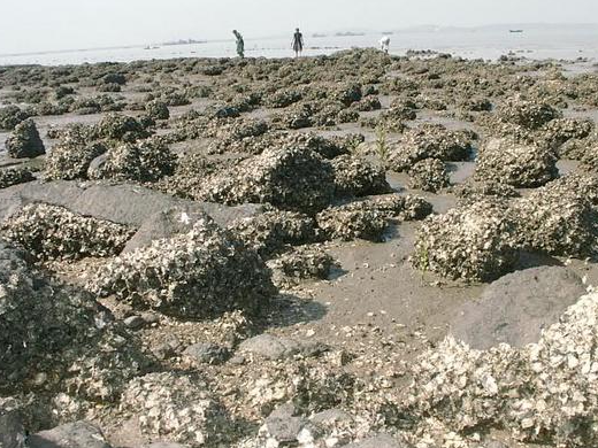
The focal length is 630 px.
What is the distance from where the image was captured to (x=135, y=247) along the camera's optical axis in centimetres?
723

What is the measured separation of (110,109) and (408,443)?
22985mm

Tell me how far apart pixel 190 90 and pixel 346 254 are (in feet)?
66.1

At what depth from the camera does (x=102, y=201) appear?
870cm

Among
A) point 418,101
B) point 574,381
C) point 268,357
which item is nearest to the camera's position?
point 574,381

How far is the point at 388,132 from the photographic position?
1611cm

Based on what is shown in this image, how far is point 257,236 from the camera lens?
8.18 metres

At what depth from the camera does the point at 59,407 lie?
4890mm

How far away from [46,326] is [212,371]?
141 cm

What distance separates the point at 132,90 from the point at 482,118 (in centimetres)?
2084

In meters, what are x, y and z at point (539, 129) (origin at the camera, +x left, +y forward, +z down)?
(-5.49, 14.30, -2.16)

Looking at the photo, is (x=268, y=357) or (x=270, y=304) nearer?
(x=268, y=357)

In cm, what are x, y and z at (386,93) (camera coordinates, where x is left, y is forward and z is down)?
(-325, 2331, -481)

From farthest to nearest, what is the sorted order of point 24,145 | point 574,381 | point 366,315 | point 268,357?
1. point 24,145
2. point 366,315
3. point 268,357
4. point 574,381

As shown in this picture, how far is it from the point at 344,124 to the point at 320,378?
43.8 ft

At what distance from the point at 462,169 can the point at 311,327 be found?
680 centimetres

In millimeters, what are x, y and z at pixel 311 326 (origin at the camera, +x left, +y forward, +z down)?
(-125, 6467, 1055)

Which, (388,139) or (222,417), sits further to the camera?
(388,139)

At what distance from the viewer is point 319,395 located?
15.9 feet

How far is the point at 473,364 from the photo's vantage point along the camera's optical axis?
15.6 feet

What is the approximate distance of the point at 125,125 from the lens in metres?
16.7

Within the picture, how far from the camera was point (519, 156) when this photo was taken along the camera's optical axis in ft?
35.8

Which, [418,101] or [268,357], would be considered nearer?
[268,357]
